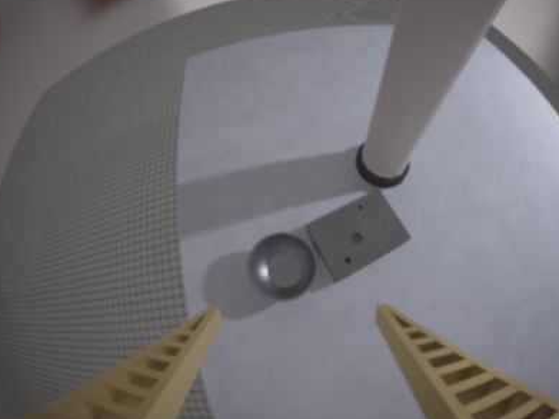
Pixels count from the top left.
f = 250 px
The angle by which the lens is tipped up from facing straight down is 25°.
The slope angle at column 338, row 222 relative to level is 0°.
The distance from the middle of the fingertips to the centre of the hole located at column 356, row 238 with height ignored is 4.7 inches.
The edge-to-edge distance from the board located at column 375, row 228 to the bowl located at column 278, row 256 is 0.5 inches.
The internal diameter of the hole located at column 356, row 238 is 0.6 inches.
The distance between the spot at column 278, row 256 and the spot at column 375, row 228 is 5.5 inches.
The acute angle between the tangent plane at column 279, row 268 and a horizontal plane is 0°.
